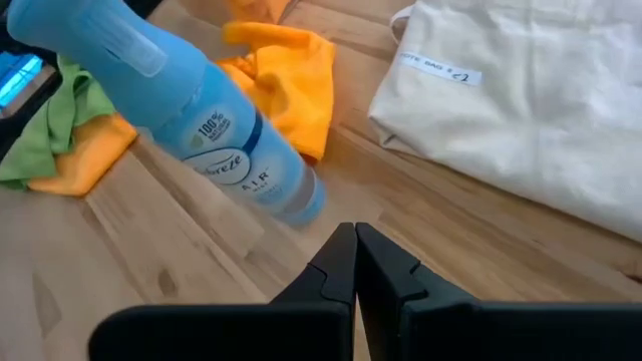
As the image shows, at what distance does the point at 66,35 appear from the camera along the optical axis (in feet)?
0.39

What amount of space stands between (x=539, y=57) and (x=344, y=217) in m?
0.20

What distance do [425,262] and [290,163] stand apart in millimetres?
133

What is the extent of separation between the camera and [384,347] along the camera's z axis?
7.2cm

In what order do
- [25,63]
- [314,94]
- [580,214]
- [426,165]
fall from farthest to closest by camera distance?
[25,63]
[314,94]
[426,165]
[580,214]

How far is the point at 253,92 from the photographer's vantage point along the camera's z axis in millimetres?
364

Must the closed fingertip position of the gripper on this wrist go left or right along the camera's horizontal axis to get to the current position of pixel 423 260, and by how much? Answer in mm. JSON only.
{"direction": "right", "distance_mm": 67}

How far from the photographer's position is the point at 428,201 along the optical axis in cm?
27.8

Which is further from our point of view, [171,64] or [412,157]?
[412,157]

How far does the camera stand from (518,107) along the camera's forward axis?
25.0 cm

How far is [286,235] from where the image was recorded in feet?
1.03

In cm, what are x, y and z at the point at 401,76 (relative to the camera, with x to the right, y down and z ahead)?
(6.5, -9.1, 28.4)

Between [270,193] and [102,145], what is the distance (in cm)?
35.2

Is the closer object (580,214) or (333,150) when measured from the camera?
(580,214)

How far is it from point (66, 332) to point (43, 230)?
17.2 centimetres

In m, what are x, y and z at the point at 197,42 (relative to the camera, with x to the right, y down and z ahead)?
(-0.203, -0.216, 0.503)

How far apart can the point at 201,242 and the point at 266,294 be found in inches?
3.96

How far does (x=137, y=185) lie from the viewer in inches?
16.46

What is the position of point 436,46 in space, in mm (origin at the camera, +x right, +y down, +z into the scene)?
(95, -117, 281)

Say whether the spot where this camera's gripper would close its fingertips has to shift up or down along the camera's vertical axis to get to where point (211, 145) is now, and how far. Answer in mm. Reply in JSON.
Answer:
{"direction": "up", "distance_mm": 38}

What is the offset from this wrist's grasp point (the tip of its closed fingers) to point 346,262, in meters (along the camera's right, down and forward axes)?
(-0.006, 0.000, -0.034)

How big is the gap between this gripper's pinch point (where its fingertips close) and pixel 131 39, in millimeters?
122

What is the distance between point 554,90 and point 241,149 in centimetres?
22.9

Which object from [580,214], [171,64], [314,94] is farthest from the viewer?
[314,94]

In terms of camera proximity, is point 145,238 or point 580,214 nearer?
point 580,214

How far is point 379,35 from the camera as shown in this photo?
0.38 m

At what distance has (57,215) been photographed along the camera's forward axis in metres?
0.45
